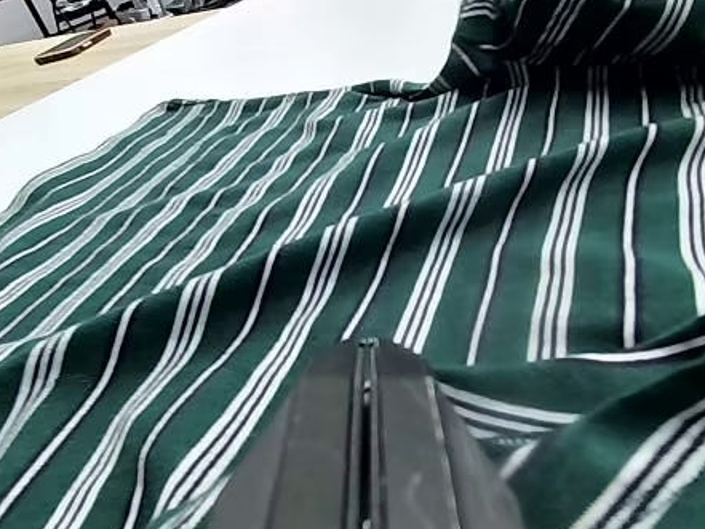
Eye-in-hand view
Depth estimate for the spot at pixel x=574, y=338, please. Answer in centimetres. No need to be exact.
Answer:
13 cm
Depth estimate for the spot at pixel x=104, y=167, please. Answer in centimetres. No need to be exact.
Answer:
33 cm
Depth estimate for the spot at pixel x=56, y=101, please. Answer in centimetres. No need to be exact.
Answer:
48 cm
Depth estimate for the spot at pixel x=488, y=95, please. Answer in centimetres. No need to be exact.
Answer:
28 cm
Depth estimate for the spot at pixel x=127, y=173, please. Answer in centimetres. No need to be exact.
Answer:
31 cm
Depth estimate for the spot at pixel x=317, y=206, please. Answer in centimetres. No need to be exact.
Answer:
22 cm
